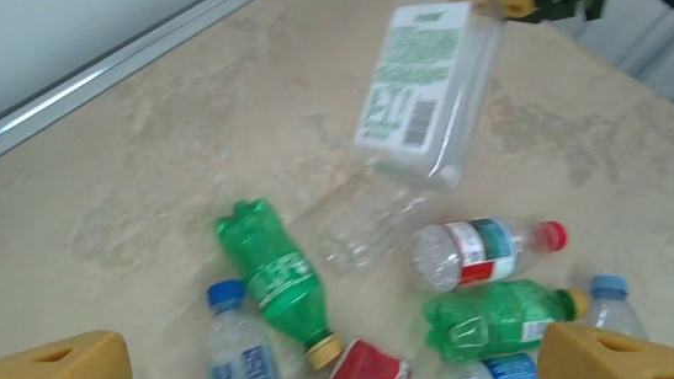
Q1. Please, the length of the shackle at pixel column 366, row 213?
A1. The camera can't see the shackle from here.

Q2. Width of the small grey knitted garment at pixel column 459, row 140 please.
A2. I can't tell, because I don't see any small grey knitted garment.

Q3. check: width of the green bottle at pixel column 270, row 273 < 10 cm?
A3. yep

